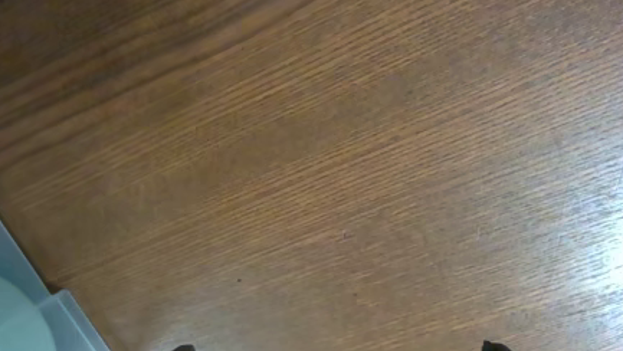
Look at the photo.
Estimate the distance between the camera and the spot at (25, 153). [inches] Leave out the unit.
10.0
Looking at this photo, is the spot at (348, 7) or the spot at (138, 251) farther from where the picture was taken?
spot at (138, 251)
The spot at (134, 248) closer than 6 inches to the lens?
no
Estimate the distance between the camera and the spot at (425, 246). [inches] Leave out the unit.
9.3
In the actual world, the spot at (348, 7) is how far from the spot at (101, 133)? [inches] Leave out the unit.
5.5
From where this photo was taken, how far away is the spot at (76, 232)? [inches] Leave out the unit.
10.3
From this vantage point, how far off is the spot at (101, 133)? [inches] Leave out the unit.
9.7
